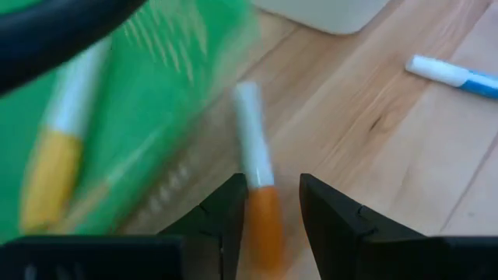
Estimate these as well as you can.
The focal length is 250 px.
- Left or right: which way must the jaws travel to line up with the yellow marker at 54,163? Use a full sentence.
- From the hand's current position, the yellow marker at 54,163 is to the left.
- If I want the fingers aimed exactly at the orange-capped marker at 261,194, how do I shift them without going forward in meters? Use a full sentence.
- In the plane normal to the approach direction, the tool must move to align with the orange-capped marker at 261,194 by 0.006 m to the left and 0.002 m down.
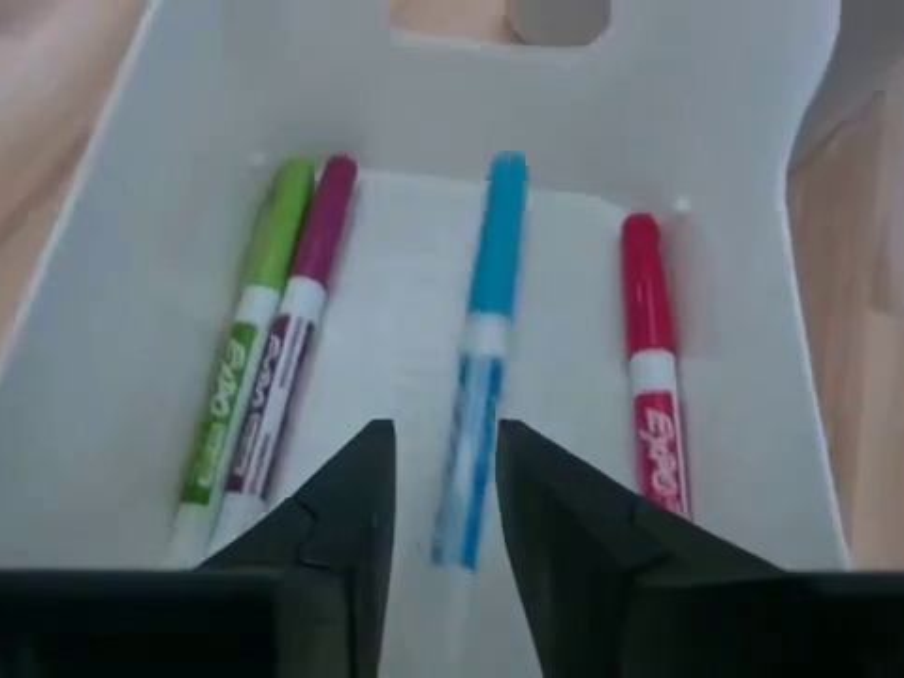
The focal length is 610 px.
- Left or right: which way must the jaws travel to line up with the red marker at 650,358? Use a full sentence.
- From the hand's current position, the red marker at 650,358 is to the right.
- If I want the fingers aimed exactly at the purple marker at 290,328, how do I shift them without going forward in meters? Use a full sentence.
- In the plane normal to the approach direction, the tool must move to align with the purple marker at 290,328 by 0.038 m to the left and 0.004 m up.
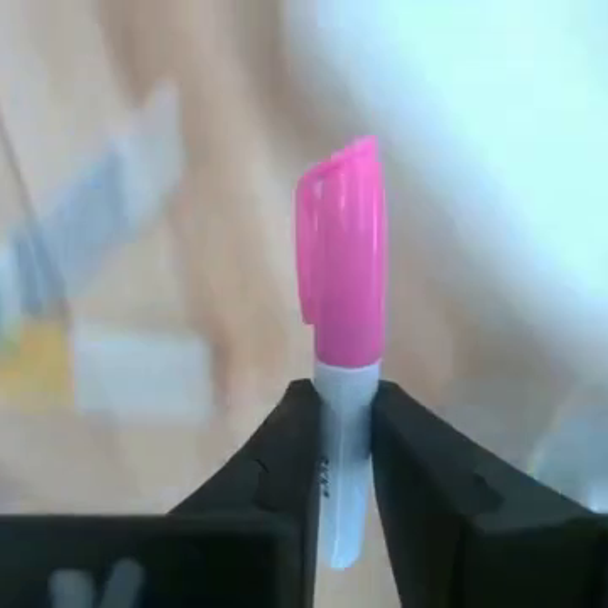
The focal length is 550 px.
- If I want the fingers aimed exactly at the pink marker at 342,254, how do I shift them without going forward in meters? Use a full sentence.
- In the plane normal to the approach direction, the tool must move to align with the pink marker at 342,254 by 0.002 m to the left and 0.032 m up.
